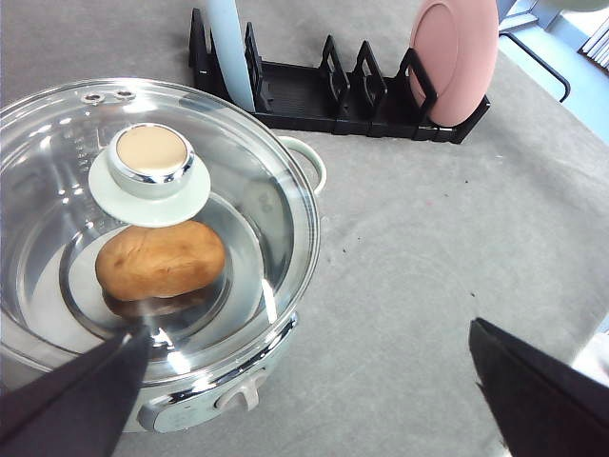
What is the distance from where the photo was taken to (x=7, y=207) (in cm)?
30.4

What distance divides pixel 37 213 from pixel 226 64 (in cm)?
23.0

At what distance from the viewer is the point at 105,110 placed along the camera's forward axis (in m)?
0.323

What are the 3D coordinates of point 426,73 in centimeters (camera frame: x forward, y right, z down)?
(61.6, 15.6, -21.9)

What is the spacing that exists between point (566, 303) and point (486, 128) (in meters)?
0.319

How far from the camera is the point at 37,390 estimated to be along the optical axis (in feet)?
0.257

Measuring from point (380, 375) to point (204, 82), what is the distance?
14.55 inches

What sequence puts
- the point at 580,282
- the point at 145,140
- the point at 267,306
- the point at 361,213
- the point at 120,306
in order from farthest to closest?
1. the point at 580,282
2. the point at 361,213
3. the point at 120,306
4. the point at 267,306
5. the point at 145,140

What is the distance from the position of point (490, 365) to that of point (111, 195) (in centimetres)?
22.9

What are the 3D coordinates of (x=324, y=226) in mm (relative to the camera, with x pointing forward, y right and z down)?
(512, 9, -2)

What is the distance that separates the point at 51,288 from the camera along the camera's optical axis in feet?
1.120

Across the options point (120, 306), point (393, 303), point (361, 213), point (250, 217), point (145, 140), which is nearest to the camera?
point (145, 140)

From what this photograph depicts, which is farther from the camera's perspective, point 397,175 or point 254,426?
point 397,175

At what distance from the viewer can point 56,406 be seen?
8.0 cm

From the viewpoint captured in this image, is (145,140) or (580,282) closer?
(145,140)

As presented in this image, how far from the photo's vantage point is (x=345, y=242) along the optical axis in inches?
20.00

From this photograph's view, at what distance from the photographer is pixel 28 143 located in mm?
307

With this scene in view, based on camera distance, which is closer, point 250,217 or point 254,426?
point 254,426

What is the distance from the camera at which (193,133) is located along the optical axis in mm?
367

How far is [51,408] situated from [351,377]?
368mm

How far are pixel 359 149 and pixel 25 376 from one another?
1.550ft

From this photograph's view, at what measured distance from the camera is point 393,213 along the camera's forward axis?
1.828 ft

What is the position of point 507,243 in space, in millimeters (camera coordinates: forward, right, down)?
(590, 259, 21)
